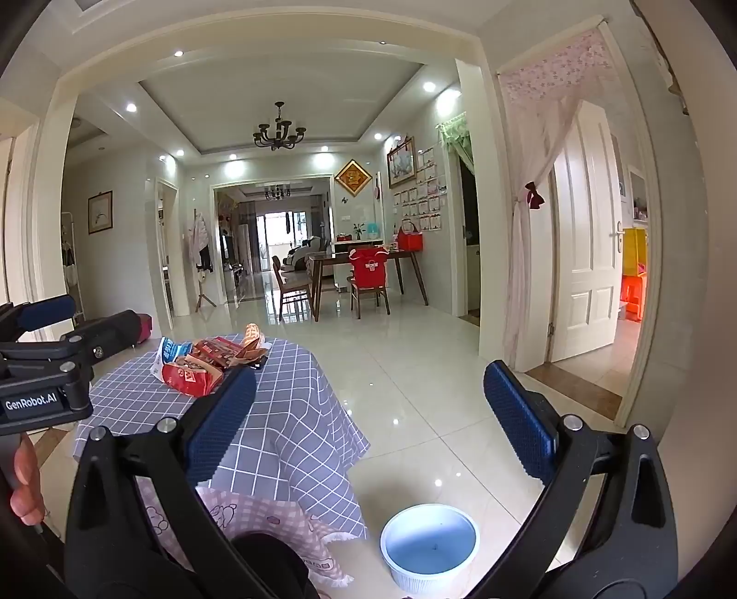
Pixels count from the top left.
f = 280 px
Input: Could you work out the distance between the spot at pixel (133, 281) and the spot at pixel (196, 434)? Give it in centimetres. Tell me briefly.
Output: Close to 360.5 centimetres.
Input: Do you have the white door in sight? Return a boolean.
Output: True
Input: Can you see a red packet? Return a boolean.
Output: True
